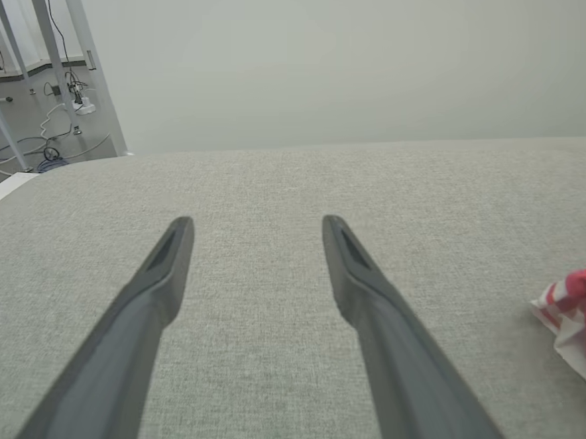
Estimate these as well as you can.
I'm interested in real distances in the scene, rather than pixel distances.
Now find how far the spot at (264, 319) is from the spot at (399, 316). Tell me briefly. Close to 5.9 inches.
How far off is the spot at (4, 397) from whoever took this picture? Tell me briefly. 6.6 inches, roughly.
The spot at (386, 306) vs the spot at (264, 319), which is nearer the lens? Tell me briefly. Going with the spot at (386, 306).
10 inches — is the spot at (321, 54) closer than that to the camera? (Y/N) N
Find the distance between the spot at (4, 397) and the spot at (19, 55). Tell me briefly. ~110.1 inches
